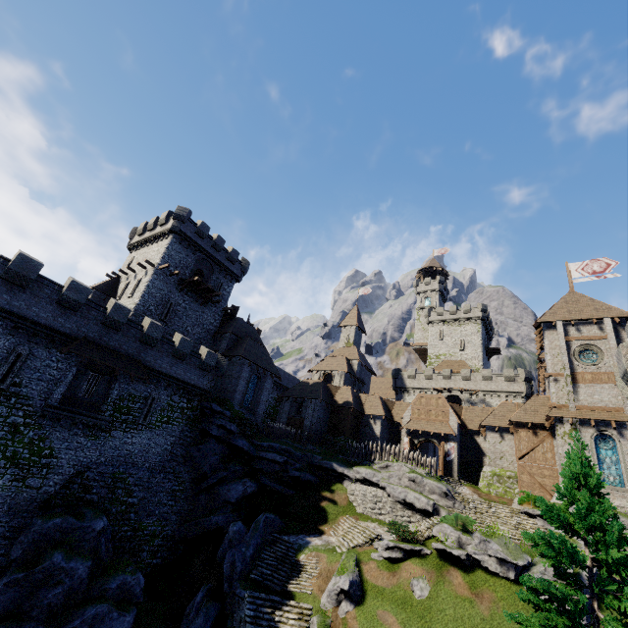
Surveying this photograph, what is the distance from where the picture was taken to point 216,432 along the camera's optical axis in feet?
95.5

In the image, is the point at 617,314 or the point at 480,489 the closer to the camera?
the point at 617,314

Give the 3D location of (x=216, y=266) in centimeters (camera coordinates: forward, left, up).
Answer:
(3950, 1228, 599)

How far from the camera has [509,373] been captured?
4809 cm

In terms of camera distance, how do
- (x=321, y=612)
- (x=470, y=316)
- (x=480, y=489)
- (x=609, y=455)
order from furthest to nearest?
(x=470, y=316), (x=480, y=489), (x=609, y=455), (x=321, y=612)

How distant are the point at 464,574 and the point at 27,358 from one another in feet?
98.9

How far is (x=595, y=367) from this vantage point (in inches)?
1057

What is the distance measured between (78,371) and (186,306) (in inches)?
565

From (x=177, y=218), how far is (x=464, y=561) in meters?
39.2

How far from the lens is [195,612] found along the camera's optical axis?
20.4 metres

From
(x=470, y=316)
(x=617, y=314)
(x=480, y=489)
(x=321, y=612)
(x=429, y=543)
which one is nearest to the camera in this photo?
(x=321, y=612)

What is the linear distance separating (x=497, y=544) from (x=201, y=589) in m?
19.6

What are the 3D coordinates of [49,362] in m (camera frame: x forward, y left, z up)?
(20.66, 17.40, -3.20)

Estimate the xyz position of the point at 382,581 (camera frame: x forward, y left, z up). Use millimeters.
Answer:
(19766, -4293, -16832)

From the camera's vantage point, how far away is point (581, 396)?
26484mm

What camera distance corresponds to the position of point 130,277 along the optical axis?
3575 cm

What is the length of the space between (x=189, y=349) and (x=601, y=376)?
35390 millimetres

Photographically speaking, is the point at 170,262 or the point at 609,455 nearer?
the point at 609,455

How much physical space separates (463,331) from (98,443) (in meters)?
59.3

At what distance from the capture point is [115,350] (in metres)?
23.6

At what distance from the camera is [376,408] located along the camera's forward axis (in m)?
42.1

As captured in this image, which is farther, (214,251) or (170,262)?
(214,251)

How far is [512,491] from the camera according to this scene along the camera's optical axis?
30.1 metres
